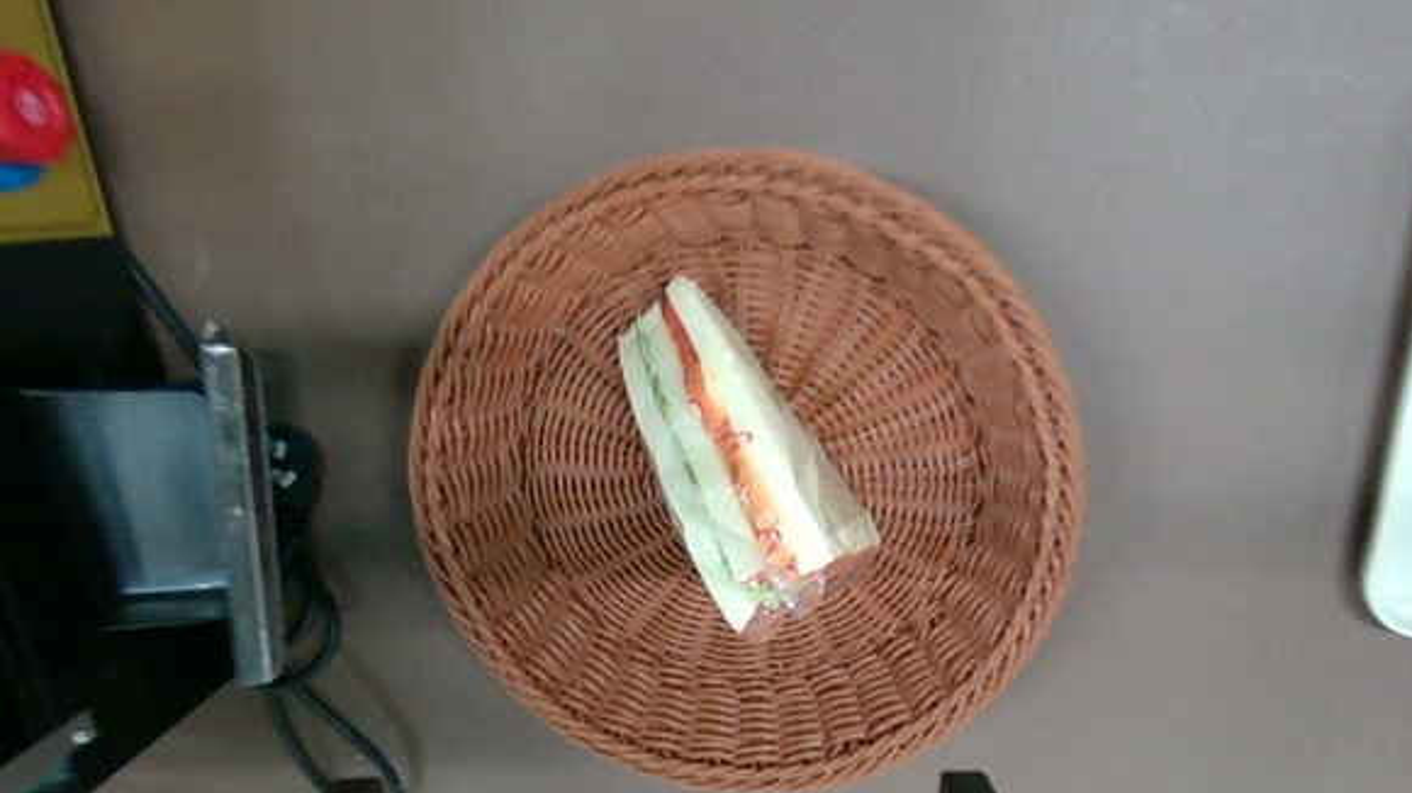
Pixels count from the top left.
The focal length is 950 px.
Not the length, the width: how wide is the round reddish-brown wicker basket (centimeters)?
29.2cm.
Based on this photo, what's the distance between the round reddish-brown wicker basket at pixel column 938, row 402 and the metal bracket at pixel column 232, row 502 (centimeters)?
30.9cm.
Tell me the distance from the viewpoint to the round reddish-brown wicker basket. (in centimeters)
43.4cm.
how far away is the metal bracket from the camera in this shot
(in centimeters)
39.6cm.
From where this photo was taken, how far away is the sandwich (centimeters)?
36.0cm.
